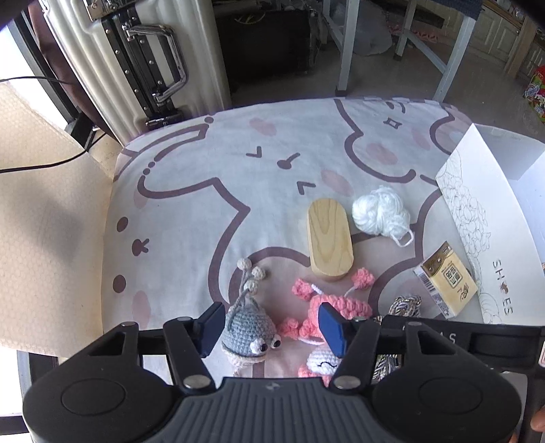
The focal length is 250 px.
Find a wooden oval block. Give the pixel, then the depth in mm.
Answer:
(329, 235), 261 mm

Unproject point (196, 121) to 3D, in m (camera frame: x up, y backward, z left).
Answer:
(0.208, -0.344, 0.120)

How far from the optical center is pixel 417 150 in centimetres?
32.7

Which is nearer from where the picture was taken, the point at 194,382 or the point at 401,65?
the point at 194,382

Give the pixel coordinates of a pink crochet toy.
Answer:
(336, 307)

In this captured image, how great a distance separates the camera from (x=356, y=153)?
32.2 centimetres

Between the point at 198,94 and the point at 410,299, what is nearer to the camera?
the point at 410,299

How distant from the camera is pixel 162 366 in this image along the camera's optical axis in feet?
0.753

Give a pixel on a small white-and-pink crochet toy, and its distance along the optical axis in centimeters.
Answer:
(320, 366), 21.8 centimeters

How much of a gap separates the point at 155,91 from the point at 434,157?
43.7 cm

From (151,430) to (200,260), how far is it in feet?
0.809

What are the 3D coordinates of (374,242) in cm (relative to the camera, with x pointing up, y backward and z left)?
(1.7, -27.7, -11.2)

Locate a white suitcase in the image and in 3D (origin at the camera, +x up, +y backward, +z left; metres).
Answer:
(136, 58), at (0.278, -0.240, 0.193)

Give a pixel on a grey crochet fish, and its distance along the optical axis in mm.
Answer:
[250, 329], 207 mm

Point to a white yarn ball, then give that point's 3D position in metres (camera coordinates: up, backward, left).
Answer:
(380,211), at (0.047, -0.250, -0.109)

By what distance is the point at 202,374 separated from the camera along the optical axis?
67mm

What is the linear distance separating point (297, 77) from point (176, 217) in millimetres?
599

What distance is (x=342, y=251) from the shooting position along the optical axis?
0.254 metres

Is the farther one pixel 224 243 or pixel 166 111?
pixel 166 111

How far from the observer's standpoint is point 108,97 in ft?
0.924

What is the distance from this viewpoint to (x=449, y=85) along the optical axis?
0.478 m

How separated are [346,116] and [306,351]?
1.096 ft

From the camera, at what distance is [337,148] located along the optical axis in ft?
1.066
